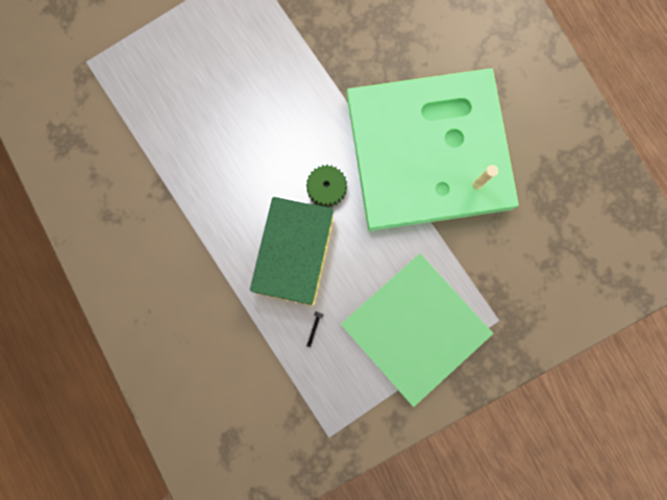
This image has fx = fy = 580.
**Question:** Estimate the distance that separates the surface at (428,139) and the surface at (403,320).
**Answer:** 17.8 cm.

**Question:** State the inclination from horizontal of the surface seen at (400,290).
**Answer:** 0 degrees.

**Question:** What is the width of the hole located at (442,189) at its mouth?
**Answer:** 1.4 cm.

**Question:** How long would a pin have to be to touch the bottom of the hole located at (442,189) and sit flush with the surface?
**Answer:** 0.5 cm.

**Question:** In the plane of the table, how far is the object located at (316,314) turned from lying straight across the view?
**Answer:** 72 degrees.

